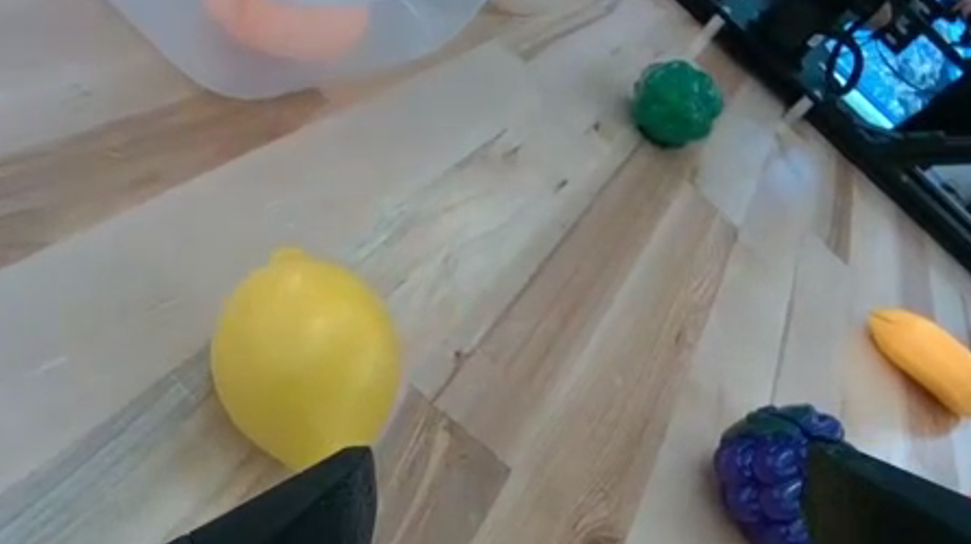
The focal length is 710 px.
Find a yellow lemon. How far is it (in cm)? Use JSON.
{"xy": [305, 355], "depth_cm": 15.3}
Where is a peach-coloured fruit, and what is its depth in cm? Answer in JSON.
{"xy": [286, 14], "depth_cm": 20.4}
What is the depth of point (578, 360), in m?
0.265
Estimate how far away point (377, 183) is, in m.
0.259
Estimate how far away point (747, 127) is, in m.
0.541
